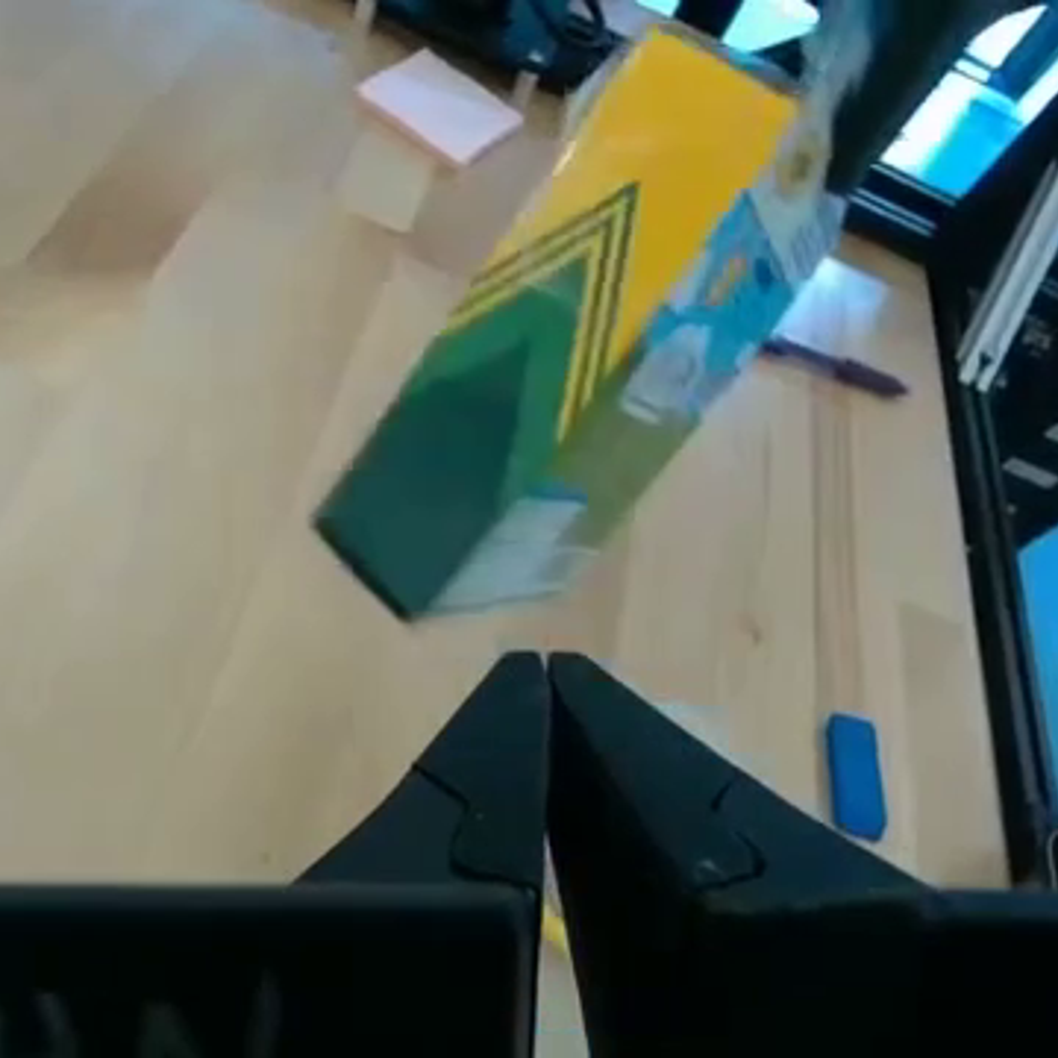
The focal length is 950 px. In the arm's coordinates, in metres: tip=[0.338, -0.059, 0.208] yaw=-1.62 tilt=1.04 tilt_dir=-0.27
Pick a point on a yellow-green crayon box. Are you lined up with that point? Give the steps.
Yellow-green crayon box: at (671, 236)
Spot straight below the gripper: (229, 1031)
Offset right in the image ≈ 0.016 m
Offset up in the image ≈ 0.073 m
Image right, in the arm's axes = (cos(yaw), sin(yaw)) = (cos(-1.62), sin(-1.62)) = (-0.049, -0.999)
Image up, in the arm's axes = (-sin(yaw), cos(yaw)) = (0.999, -0.049)
Move = offset right × image right + offset up × image up = 0.016 × (-0.049, -0.999) + 0.073 × (0.999, -0.049) = (0.072, -0.020) m
Target = tip + move = (0.338, -0.059) + (0.072, -0.020) = (0.410, -0.079) m
Distance to move = √(0.072² + (-0.020)²) = 0.075 m
Lined up (within 0.02 m)? 0.075 ≥ 0.02, so no
